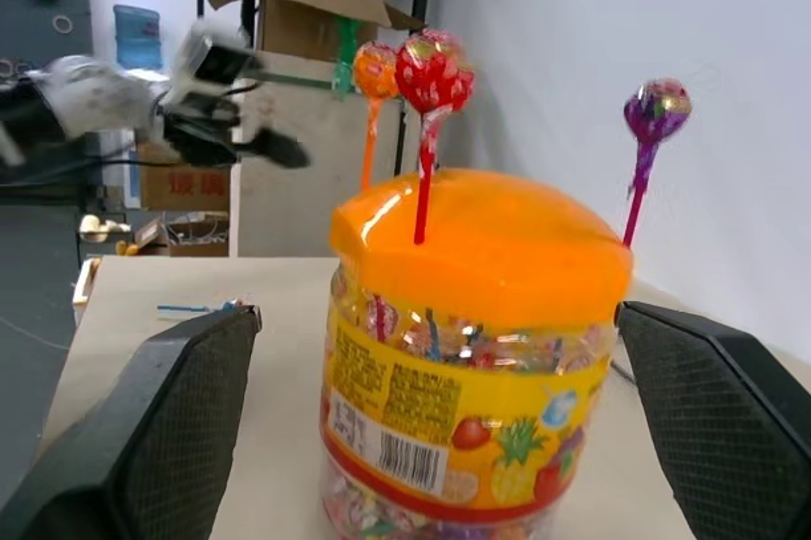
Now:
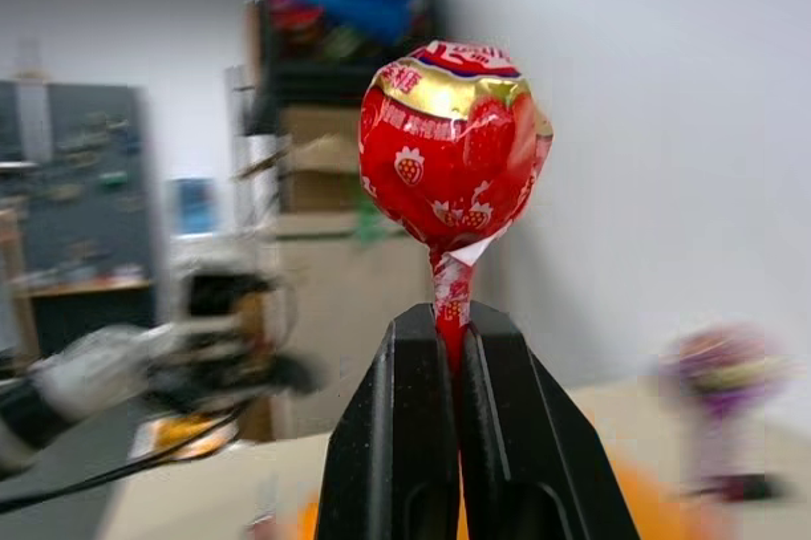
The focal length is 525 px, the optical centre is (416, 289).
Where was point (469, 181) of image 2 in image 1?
moved
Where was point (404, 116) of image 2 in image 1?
moved
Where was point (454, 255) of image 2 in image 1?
moved
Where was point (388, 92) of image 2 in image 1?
moved
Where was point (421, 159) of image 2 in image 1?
moved
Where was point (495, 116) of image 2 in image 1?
moved
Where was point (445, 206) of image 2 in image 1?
moved
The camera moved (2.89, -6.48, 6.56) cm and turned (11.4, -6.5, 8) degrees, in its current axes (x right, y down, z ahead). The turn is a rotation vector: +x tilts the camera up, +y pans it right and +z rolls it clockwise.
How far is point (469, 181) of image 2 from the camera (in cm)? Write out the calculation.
In image 1: it moved, so can't triangulate
Depth ≈ 7.8 cm
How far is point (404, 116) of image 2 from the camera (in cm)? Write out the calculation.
In image 1: it moved, so can't triangulate
Depth ≈ 7.9 cm
